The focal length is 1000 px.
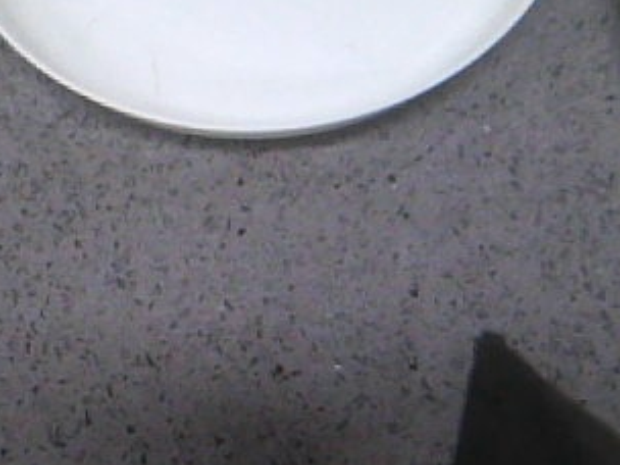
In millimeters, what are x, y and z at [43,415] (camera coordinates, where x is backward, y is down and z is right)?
(-248, 46, -67)

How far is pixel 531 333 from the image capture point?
259mm

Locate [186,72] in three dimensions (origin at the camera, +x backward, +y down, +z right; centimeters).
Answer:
(-28.8, -4.7, -3.6)

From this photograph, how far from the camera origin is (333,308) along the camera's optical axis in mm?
260

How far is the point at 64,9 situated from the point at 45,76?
0.89 inches

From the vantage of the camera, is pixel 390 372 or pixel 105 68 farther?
pixel 105 68

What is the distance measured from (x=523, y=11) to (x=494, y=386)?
7.34 inches

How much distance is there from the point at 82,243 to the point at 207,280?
0.117ft

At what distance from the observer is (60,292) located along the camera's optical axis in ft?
0.856

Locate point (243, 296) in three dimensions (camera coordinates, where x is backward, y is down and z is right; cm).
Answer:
(-26.2, 1.7, -1.7)

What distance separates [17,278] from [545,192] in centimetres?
14.3

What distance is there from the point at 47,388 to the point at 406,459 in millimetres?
91

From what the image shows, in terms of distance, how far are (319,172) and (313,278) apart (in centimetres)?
3.2

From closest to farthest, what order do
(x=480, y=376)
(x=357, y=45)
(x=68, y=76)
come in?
1. (x=480, y=376)
2. (x=68, y=76)
3. (x=357, y=45)

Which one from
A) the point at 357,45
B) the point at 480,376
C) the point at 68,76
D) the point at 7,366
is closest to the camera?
the point at 480,376

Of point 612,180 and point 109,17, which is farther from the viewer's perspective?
point 109,17

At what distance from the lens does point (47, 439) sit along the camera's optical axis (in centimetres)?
24.6

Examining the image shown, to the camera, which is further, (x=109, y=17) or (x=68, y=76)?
(x=109, y=17)

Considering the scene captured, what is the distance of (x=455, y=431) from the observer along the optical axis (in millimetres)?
248

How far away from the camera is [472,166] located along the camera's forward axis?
27.8 cm

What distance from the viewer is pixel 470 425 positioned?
120 mm

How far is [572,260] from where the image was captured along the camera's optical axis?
0.267 metres

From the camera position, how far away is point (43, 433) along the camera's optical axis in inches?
9.70
